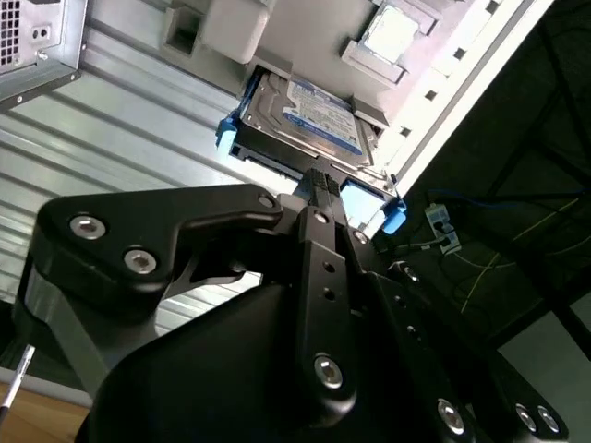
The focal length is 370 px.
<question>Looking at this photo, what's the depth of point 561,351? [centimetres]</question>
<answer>It's roughly 147.2 centimetres from the lens.</answer>
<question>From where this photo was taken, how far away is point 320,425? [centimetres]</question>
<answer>Maybe 6.1 centimetres.</answer>
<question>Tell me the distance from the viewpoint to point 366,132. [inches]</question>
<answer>11.1 inches.</answer>
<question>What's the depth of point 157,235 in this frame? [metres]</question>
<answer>I'd estimate 0.080 metres.</answer>
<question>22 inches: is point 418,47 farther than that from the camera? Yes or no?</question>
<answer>no</answer>
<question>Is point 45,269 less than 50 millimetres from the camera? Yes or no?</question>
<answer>no</answer>
